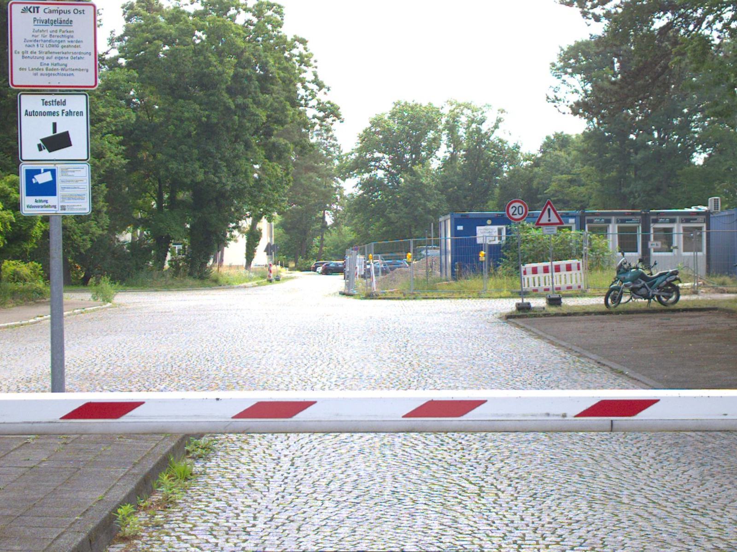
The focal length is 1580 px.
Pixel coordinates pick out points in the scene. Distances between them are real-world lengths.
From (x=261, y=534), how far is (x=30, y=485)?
1.57 meters

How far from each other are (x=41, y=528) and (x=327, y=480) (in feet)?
11.3

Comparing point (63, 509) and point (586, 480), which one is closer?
point (63, 509)

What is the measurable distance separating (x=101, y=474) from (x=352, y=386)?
9.01 meters

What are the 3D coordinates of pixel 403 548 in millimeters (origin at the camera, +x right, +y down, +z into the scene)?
(187, 1461, 8517)

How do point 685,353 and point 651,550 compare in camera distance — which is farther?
point 685,353

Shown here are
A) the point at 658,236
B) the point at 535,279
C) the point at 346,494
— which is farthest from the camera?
the point at 658,236

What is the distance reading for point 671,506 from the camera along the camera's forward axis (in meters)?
10.4

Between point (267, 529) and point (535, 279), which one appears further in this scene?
point (535, 279)

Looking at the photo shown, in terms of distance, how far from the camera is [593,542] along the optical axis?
8.65 m

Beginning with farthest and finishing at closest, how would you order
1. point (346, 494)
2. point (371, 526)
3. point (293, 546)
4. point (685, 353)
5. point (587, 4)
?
point (587, 4), point (685, 353), point (346, 494), point (371, 526), point (293, 546)

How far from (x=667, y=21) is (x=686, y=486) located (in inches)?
1210

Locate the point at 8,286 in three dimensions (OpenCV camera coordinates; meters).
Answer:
(-11.21, 0.32, 49.01)

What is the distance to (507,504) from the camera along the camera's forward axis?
1024cm

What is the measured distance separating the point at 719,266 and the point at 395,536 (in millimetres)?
52063

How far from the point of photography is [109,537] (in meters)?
8.11

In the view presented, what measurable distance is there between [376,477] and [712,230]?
41.0 m

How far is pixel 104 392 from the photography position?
17.4 metres

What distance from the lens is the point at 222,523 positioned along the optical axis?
911 centimetres

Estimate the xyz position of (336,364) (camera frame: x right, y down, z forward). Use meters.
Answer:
(-0.47, 1.26, 22.76)

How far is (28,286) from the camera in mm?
55772

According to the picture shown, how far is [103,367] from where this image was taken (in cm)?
2118

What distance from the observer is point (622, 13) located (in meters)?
44.1
